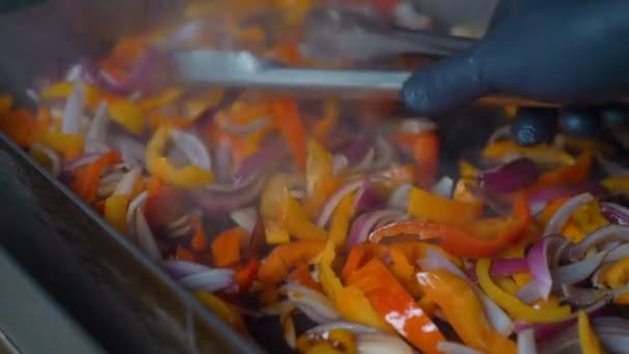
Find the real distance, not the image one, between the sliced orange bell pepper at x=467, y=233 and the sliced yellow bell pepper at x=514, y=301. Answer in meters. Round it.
~0.04m
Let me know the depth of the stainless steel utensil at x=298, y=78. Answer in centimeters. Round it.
Roughly 60cm from the viewpoint.
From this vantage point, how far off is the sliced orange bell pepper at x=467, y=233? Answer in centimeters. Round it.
Looks like 56cm.
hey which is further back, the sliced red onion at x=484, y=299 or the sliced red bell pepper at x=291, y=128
The sliced red bell pepper is the farther one.
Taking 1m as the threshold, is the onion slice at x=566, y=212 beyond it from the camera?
No
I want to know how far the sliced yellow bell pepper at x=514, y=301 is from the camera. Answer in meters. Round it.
I'd estimate 0.53m.
